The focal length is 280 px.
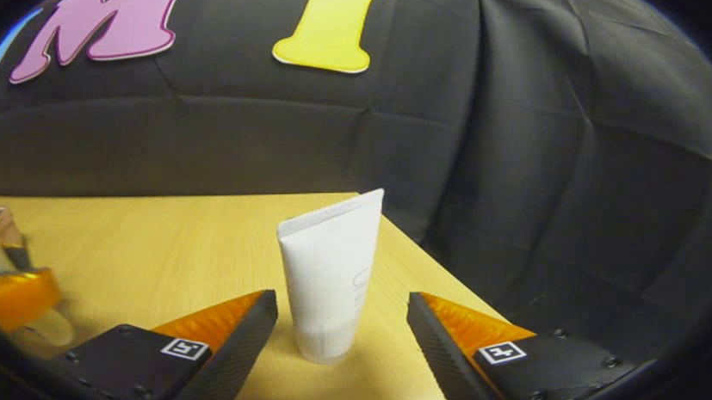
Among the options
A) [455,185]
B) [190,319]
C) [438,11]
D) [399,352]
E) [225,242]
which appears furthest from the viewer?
[455,185]

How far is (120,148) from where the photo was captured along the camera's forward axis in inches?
11.80

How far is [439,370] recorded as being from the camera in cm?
8.6

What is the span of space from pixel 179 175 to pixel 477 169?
2.013 feet

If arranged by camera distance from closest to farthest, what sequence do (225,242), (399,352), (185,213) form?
(399,352), (225,242), (185,213)

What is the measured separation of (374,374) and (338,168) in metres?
0.399

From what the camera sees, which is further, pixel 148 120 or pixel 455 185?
pixel 455 185

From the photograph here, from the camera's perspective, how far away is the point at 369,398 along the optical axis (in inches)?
5.43

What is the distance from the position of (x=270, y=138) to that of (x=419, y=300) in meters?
0.368

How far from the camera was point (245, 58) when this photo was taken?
32.2 centimetres

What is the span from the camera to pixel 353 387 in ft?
0.482

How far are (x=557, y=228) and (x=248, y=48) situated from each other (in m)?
0.697

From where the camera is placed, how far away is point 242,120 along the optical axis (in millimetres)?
372

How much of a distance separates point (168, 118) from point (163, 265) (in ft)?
0.809

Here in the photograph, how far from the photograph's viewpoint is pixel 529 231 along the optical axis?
521 mm

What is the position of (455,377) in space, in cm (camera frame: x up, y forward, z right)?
(-7.0, 7.1, 3.5)

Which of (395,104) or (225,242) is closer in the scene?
(225,242)

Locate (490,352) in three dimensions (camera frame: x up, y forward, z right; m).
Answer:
(-0.058, 0.070, 0.046)

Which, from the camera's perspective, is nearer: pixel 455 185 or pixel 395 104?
pixel 395 104

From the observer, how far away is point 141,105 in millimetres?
284

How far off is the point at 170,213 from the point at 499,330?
418mm

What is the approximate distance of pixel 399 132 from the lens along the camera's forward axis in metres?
0.508

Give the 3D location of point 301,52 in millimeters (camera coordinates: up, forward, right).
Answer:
(255, 352, -80)
